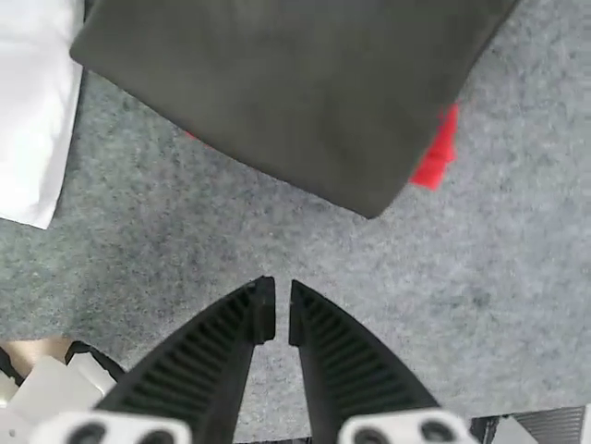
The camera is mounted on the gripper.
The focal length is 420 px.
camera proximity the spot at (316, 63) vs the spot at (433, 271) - The spot at (316, 63)
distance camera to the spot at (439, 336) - 30.3 cm
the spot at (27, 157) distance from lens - 22.4 cm
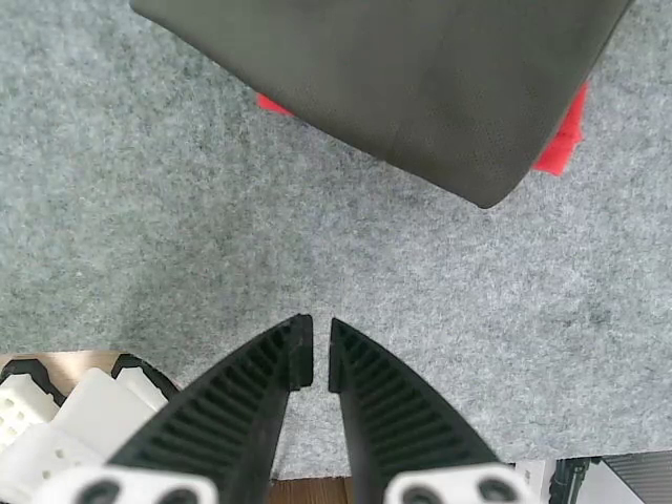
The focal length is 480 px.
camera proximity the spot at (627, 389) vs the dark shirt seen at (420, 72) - The dark shirt seen at (420, 72)
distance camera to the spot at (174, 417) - 8.9 cm
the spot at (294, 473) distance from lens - 29.4 cm
